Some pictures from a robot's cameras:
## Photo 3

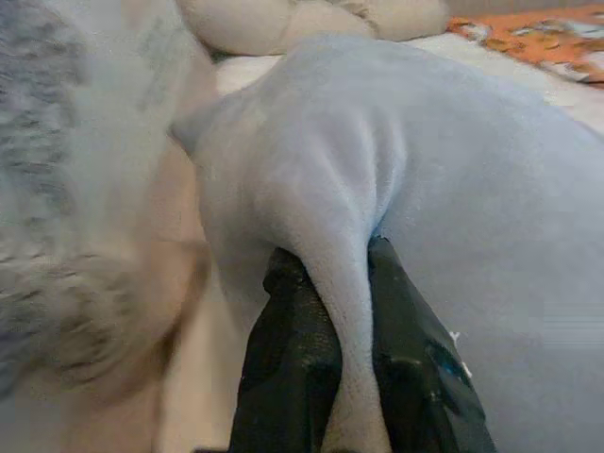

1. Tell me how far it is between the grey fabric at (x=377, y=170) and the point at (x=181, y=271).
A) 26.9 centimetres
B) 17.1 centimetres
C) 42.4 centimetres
A
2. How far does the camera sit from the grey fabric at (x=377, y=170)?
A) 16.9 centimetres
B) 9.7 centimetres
B
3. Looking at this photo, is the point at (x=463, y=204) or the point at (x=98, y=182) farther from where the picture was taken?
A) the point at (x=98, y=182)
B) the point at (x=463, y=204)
A
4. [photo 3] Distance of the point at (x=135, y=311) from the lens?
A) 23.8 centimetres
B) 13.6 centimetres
A
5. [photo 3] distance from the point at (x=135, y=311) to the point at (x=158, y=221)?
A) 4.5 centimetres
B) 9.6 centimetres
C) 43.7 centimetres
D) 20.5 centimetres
B
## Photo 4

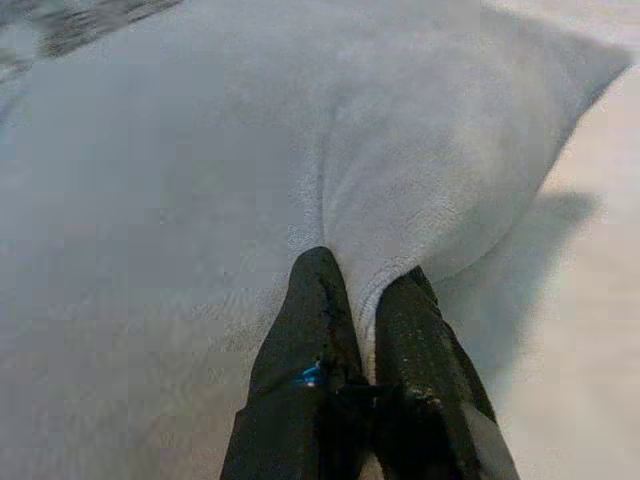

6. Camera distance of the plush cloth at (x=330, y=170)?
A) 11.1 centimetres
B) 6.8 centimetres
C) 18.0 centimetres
A
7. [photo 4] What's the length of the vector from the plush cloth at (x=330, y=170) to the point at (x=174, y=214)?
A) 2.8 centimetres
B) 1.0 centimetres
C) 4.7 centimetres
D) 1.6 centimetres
C
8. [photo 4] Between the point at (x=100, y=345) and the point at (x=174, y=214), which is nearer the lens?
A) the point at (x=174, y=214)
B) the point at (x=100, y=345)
B
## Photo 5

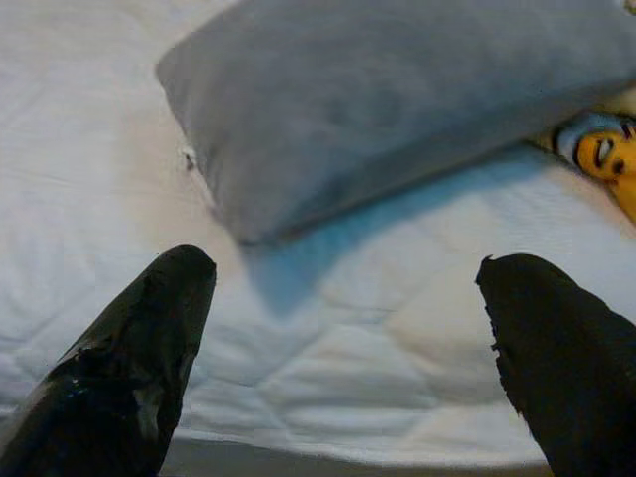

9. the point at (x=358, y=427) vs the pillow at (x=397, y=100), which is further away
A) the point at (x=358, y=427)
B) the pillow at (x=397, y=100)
A
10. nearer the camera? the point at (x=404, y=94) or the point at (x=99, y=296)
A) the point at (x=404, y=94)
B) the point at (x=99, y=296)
A
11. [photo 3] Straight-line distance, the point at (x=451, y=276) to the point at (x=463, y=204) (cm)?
2.2 centimetres
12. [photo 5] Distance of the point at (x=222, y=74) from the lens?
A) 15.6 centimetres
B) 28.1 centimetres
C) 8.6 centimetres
B
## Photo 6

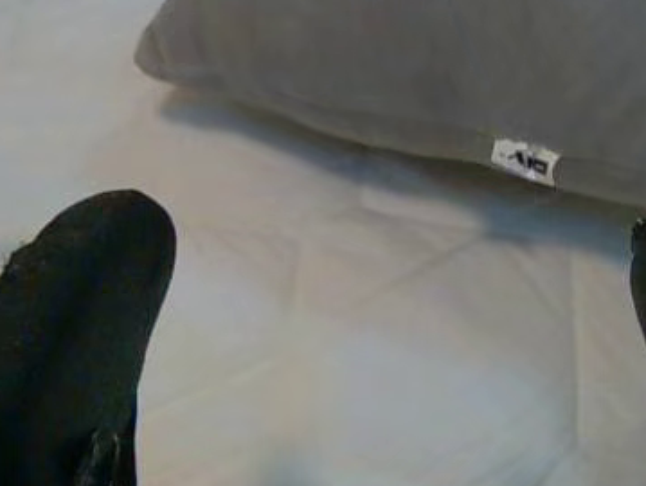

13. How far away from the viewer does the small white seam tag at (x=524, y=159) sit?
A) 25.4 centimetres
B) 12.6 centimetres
A
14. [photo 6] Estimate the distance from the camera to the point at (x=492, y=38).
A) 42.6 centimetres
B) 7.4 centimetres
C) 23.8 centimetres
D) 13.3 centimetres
C
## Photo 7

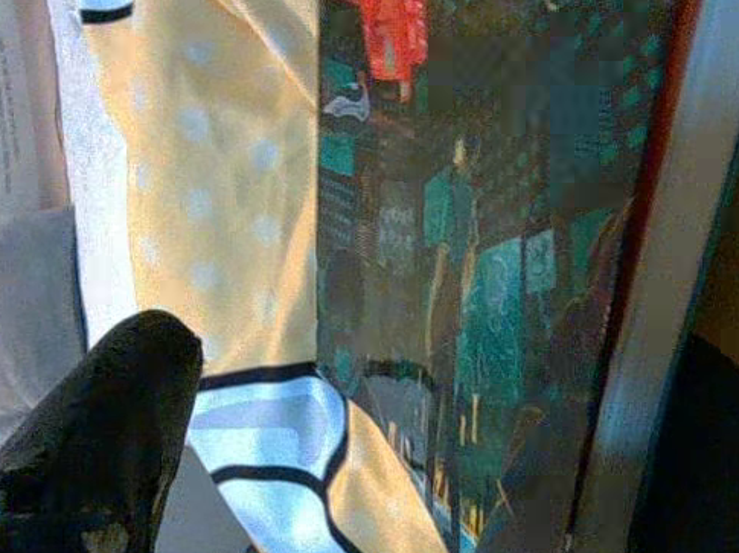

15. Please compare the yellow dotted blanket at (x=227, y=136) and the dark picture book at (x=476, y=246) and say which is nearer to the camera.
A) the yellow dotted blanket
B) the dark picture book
B
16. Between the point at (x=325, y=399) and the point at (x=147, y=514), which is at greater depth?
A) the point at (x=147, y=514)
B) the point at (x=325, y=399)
B
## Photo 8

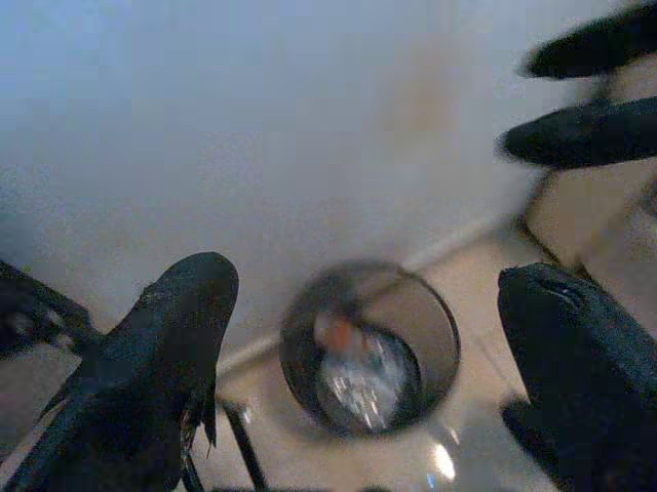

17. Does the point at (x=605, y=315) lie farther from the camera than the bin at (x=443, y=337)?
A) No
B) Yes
A
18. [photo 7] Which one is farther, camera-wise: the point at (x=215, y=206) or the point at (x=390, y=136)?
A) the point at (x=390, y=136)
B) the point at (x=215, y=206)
B
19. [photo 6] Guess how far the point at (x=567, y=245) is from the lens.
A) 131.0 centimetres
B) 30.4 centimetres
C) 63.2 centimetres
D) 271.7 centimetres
B
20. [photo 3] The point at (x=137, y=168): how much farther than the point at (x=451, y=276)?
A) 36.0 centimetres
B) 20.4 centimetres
B
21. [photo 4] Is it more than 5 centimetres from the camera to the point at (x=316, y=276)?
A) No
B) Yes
B
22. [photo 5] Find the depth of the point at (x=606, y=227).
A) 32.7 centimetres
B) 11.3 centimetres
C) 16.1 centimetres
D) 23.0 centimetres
A
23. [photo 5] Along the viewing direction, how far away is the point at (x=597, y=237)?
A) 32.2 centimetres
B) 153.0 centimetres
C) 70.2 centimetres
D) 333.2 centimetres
A
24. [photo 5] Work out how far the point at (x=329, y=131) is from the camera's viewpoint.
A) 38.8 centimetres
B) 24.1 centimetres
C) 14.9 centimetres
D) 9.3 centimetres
B
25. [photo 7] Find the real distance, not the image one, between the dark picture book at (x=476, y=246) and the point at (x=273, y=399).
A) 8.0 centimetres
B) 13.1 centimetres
B
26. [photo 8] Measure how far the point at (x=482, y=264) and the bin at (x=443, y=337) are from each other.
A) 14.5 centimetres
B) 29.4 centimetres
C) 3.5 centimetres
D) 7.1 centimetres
B
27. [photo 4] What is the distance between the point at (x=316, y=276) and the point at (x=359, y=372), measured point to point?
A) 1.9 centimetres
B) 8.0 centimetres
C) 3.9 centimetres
A
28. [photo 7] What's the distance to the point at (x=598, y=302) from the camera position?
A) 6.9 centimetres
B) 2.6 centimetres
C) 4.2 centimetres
A
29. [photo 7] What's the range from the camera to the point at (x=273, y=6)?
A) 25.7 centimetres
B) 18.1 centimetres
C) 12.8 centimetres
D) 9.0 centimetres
B
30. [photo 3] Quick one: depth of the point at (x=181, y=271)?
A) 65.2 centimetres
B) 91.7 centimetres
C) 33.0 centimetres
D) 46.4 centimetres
C
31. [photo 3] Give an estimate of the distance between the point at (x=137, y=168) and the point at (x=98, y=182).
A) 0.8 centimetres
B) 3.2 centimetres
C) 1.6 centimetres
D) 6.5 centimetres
D
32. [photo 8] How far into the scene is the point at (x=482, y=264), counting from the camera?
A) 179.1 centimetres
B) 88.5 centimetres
B
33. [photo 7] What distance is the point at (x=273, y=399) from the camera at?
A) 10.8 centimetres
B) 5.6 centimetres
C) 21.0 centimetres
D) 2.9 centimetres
C
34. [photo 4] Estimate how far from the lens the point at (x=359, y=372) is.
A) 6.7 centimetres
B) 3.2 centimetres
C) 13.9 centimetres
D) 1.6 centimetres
A
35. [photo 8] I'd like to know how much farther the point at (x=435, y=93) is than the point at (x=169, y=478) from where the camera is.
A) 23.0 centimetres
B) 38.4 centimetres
B
